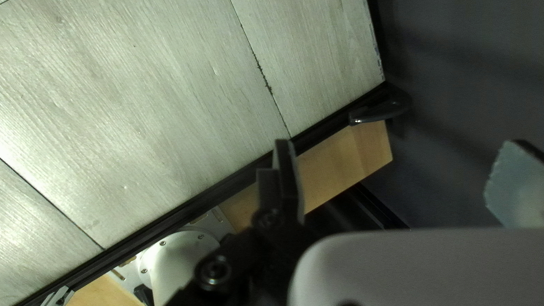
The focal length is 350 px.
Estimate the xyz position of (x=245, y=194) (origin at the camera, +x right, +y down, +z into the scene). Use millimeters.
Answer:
(-40, 63, 532)

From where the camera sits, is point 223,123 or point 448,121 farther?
point 448,121

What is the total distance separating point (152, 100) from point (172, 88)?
0.086 ft

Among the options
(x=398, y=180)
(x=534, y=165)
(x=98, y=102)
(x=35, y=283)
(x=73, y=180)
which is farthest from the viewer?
(x=398, y=180)

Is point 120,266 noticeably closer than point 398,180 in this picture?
Yes

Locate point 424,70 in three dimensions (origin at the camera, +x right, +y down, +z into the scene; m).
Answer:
(0.219, -0.119, 0.519)

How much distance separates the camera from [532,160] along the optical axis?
137 millimetres

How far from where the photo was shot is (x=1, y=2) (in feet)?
1.01

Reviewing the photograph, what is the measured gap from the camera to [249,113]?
0.47 metres

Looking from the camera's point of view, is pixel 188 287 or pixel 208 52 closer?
pixel 188 287

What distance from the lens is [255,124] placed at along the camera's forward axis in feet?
1.57

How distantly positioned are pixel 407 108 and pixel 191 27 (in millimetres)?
321

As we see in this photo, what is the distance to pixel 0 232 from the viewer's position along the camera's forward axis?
0.41 metres

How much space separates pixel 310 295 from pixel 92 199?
43.5 cm

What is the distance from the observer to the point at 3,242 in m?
0.42

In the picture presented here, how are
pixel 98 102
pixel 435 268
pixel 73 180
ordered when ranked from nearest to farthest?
pixel 435 268 < pixel 98 102 < pixel 73 180

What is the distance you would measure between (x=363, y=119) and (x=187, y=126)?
0.812 feet

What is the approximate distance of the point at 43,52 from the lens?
0.34 m

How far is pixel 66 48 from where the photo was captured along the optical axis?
345 mm

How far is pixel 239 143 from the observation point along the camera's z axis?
48.3cm

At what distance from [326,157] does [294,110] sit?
11.1cm

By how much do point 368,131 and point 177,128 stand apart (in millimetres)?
302

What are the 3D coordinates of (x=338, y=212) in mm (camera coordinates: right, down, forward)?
(167, 151, 907)
